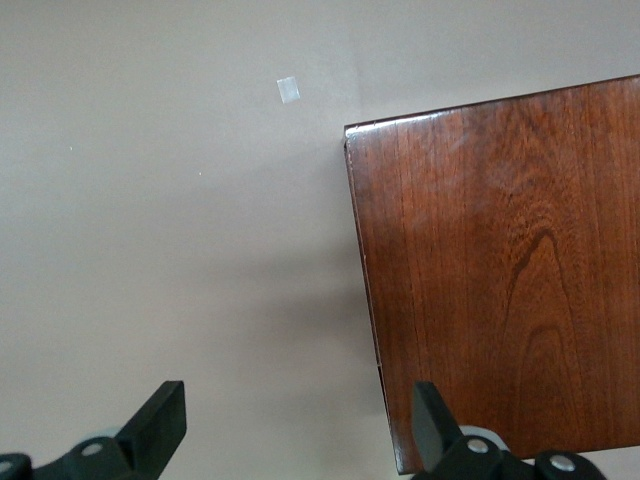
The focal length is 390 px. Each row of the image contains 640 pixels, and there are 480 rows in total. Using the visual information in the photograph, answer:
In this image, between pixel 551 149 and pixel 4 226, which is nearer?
pixel 551 149

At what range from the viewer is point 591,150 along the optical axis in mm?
317

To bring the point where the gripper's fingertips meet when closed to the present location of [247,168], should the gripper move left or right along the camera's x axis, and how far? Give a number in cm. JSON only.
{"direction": "left", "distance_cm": 9.4}

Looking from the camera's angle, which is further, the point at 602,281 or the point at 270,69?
the point at 270,69

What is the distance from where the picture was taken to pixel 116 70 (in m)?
0.51

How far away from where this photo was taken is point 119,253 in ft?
1.85

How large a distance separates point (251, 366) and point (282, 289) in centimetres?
13.4

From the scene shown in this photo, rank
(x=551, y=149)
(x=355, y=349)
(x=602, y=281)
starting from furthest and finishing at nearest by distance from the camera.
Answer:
(x=355, y=349), (x=602, y=281), (x=551, y=149)

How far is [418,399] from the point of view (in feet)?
0.46

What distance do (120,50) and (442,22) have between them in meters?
0.42

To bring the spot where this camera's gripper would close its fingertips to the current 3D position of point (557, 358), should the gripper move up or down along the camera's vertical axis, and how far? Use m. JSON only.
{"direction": "down", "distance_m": 0.043}

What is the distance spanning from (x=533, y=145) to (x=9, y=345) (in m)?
0.76

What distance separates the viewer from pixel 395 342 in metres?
0.36

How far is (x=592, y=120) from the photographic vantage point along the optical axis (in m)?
0.31

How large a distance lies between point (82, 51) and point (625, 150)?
0.63 metres

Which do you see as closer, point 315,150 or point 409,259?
point 409,259

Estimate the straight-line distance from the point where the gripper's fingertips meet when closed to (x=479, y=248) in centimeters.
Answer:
23.3

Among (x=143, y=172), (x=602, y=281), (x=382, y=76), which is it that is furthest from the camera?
(x=143, y=172)

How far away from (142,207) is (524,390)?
1.709ft

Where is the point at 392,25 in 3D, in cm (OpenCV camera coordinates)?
(8.9, -28.0, 49.3)

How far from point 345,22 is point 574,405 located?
0.50 meters

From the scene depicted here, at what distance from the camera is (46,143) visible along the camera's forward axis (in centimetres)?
53.5

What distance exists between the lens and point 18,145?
53.7cm

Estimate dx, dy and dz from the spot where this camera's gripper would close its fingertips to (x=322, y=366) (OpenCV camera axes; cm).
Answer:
(0.9, 12.4, 42.7)

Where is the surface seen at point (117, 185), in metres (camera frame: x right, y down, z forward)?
(-0.291, -0.083, 0.544)

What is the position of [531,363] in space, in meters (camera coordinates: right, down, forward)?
(0.194, 0.111, 0.357)

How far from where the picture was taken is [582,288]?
0.34 m
